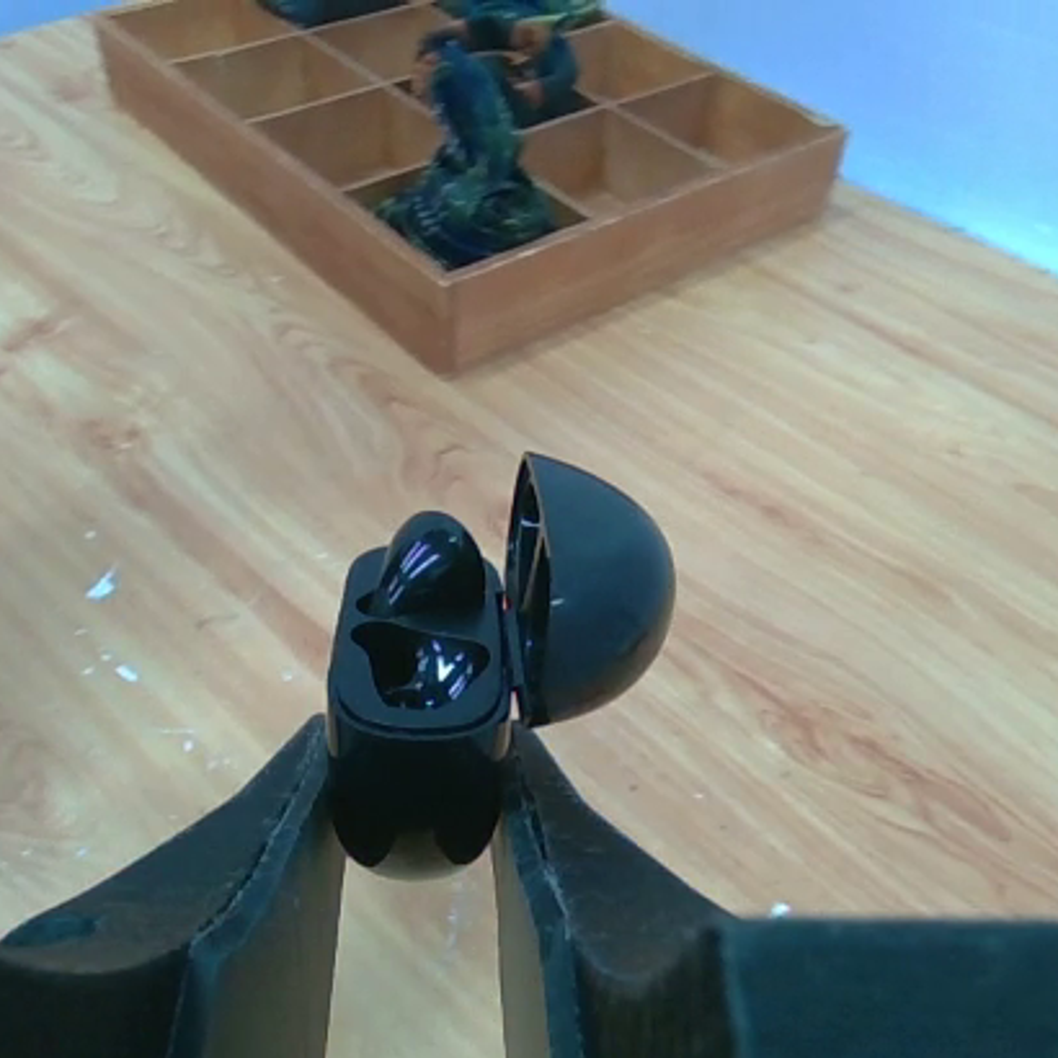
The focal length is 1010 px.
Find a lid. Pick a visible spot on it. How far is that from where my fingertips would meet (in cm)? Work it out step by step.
Where the fingertips would meet: at (421, 745), depth ≈ 14.9 cm
Lid: at (589, 561), depth ≈ 10.6 cm
Forward = object depth - fingertip depth = 10.6 - 14.9 = -4.3 cm
Right of the fingertips ≈ 2.0 cm
Down from the fingertips ≈ -2.5 cm
Distance = √(forward² + right² + down²) = √((-4.3)² + 2.0² + (-2.5)²) = 5.4 cm
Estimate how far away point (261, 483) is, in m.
0.401
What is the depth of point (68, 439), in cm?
41.5
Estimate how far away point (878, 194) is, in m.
0.573
